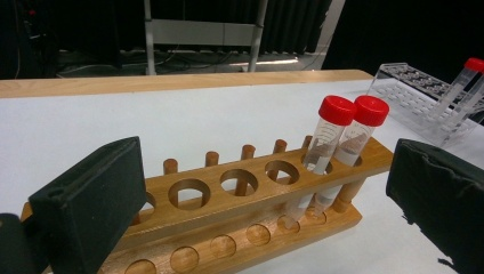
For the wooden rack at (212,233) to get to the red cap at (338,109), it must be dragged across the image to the right.
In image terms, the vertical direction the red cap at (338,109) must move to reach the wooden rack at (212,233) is down.
